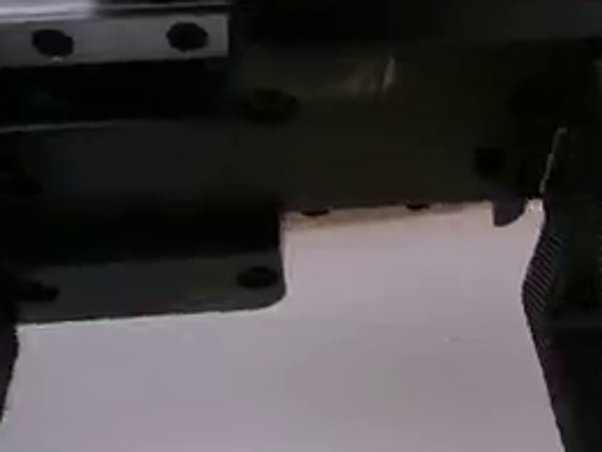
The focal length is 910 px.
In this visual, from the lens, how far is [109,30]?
5.20 inches

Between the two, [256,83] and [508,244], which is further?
[508,244]

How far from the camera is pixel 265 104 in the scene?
136mm

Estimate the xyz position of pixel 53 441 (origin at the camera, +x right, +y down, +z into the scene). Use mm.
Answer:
(-119, 105, 447)

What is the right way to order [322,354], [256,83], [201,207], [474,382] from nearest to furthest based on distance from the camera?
[256,83], [201,207], [474,382], [322,354]

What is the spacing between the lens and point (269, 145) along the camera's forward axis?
144mm

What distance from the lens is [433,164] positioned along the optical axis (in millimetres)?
148

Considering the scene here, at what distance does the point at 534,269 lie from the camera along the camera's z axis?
6.32 inches

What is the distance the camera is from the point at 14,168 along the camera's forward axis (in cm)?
14.9

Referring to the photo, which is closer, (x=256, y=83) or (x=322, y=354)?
(x=256, y=83)

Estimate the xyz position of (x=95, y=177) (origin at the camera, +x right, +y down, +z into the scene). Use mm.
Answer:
(-33, -8, 152)

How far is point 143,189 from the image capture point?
154 mm

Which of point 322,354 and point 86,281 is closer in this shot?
point 86,281

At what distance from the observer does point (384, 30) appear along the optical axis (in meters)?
0.12

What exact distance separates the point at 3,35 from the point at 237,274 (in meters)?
0.06

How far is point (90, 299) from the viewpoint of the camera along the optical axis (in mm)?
168

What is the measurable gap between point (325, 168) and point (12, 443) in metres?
0.35

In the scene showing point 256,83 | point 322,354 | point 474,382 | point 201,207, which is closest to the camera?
point 256,83

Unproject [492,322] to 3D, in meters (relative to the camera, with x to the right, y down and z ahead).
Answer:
(0.094, 0.047, 0.435)

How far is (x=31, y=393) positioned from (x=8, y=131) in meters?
0.35

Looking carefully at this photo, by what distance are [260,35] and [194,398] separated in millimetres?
340

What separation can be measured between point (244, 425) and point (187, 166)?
0.30m
